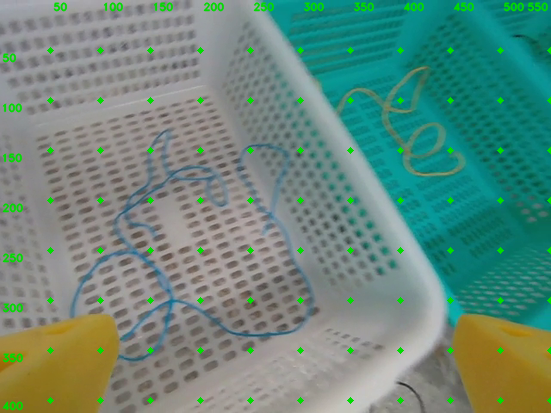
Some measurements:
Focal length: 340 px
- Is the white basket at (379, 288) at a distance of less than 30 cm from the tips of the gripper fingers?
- yes
